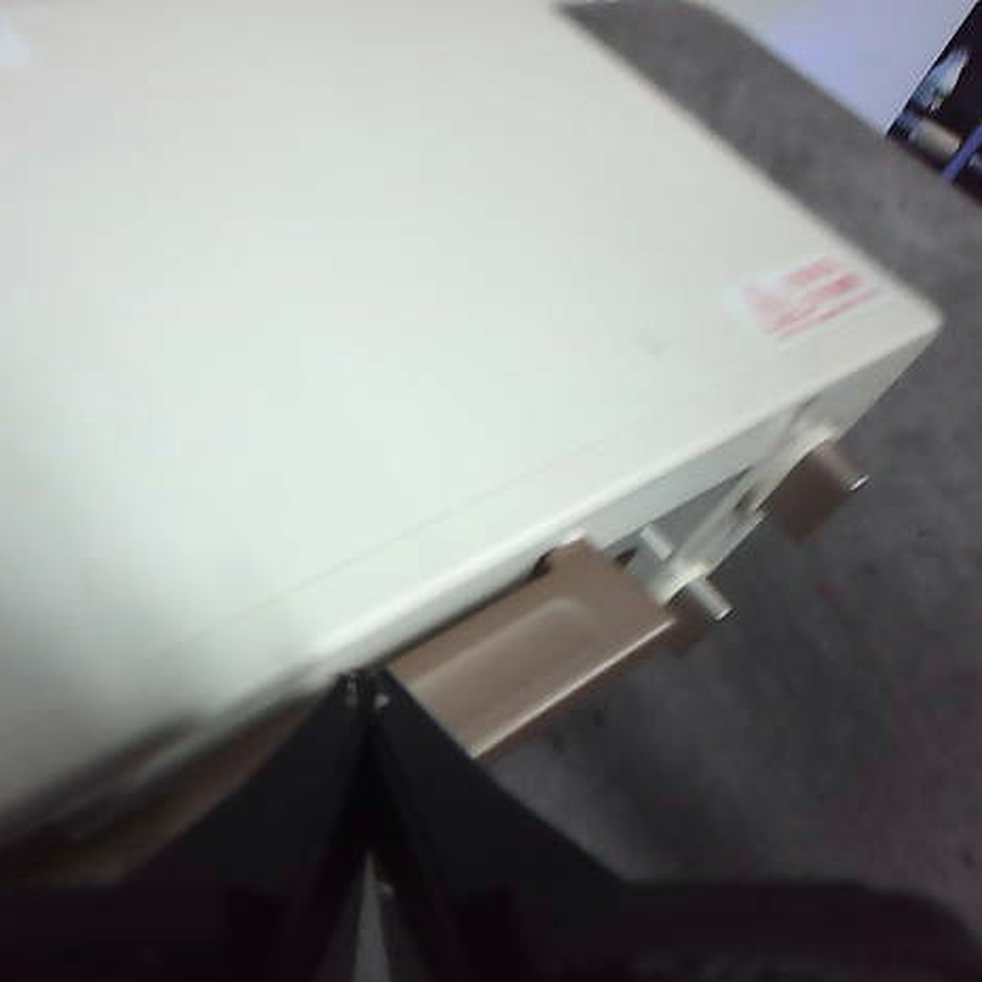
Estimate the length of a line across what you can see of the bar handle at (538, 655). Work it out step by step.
Real size ≈ 2.3 cm
Endpoints: (502, 600), (567, 699)
Apparent size = √((567 − 502)² + (699 − 600)²) = 118 px
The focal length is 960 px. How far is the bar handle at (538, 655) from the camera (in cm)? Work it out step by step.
Distance from the camera = focal length × real size / apparent size = 960 × 2.3 / 118 = 18.7 cm
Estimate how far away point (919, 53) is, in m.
1.312
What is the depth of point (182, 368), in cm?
19.2
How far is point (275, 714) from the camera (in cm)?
16.6
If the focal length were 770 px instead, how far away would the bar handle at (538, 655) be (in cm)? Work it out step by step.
Distance from the camera = focal length × real size / apparent size = 770 × 2.3 / 118 = 15.0 cm
